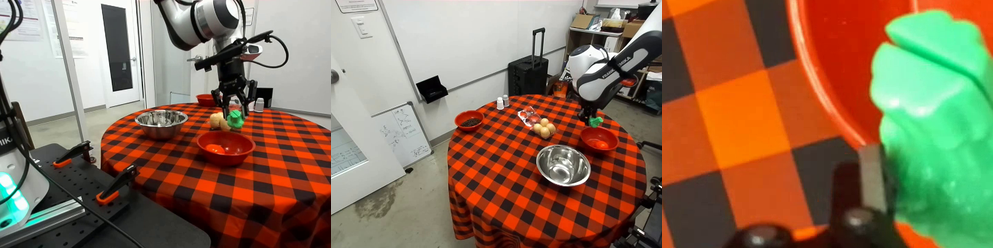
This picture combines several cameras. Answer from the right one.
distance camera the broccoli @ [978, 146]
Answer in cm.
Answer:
13.9 cm.
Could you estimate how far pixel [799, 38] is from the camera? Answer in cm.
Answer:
23.7 cm.
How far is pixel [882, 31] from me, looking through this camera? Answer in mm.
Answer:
262 mm.
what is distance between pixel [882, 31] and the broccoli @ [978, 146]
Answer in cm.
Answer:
13.1 cm.
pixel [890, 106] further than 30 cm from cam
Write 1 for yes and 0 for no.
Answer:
0
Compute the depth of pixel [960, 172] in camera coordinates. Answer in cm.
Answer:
14.2 cm.
